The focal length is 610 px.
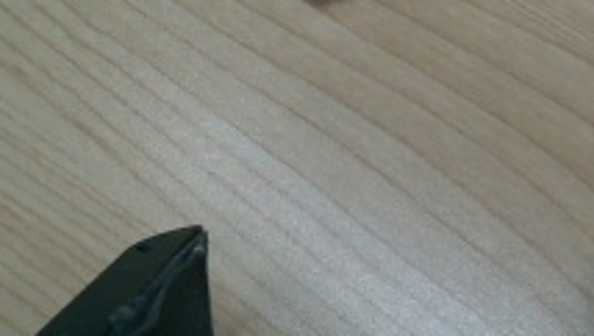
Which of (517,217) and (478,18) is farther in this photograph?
(478,18)

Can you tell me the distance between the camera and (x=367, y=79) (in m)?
0.131

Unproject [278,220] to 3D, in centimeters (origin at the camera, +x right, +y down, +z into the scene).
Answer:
(-0.3, 1.0, 11.6)

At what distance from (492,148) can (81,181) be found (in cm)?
8.2

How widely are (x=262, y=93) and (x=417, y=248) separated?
4.8 cm

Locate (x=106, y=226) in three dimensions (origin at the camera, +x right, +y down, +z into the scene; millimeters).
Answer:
(-36, 11, 121)

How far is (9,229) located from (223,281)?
4.4 cm

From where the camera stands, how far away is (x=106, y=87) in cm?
13.8

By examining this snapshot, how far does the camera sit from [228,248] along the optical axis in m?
0.115

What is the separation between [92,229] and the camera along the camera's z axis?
12.1cm

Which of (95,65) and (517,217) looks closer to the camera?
(517,217)

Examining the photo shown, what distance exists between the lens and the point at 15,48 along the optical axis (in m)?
0.147

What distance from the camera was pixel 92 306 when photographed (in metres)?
0.070

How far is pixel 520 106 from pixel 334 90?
39 millimetres

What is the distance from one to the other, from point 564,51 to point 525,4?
0.016 meters

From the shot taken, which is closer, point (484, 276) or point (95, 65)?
point (484, 276)

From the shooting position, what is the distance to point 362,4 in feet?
0.466

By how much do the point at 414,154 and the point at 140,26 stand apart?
0.070 m

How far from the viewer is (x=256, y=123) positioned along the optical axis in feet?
0.422

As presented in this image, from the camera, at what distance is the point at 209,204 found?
12.0cm

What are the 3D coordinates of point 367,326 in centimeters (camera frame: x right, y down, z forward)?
(1.3, 2.8, 10.4)
